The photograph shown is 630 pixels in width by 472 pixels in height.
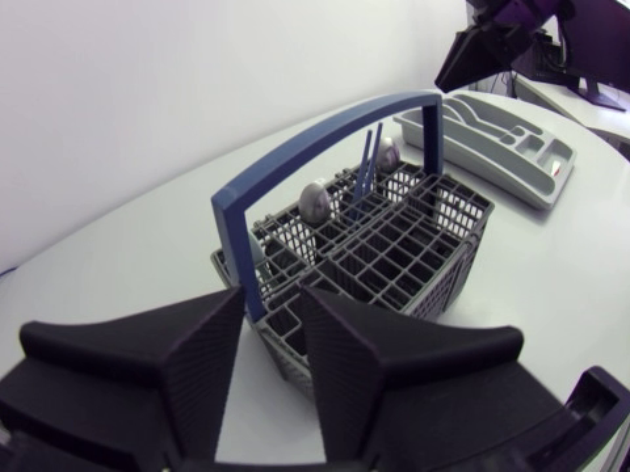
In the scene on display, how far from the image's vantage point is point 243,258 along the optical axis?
0.154 meters

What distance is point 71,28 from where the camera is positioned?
12.23 inches

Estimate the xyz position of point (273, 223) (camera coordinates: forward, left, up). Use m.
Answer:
(0.254, 0.035, 0.011)

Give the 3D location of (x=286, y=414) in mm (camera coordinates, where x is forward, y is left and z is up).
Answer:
(242, 20, -168)

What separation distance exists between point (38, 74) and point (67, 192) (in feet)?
0.883

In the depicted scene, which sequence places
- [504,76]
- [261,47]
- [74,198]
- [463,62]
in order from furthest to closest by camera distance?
[504,76] → [261,47] → [74,198] → [463,62]

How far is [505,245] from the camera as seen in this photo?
0.352 meters

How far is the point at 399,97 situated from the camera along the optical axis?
0.191 m

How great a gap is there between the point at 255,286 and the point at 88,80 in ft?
1.847

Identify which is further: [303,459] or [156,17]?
[156,17]

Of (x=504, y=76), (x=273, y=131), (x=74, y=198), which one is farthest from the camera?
(x=504, y=76)

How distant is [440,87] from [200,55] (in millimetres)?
504

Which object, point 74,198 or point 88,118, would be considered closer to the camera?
point 88,118

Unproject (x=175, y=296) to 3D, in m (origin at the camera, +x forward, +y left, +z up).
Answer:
(0.358, 0.182, -0.084)

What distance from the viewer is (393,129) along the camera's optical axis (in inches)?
25.48

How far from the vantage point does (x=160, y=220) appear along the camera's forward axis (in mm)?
493

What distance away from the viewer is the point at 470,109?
0.597 m

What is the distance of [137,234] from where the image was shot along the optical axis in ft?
1.542

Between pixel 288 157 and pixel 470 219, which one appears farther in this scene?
pixel 470 219

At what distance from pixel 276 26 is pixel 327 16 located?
0.547 feet

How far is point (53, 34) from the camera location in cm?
29.1

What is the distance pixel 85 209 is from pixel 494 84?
68.76 inches

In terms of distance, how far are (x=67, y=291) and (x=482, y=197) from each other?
0.603 meters
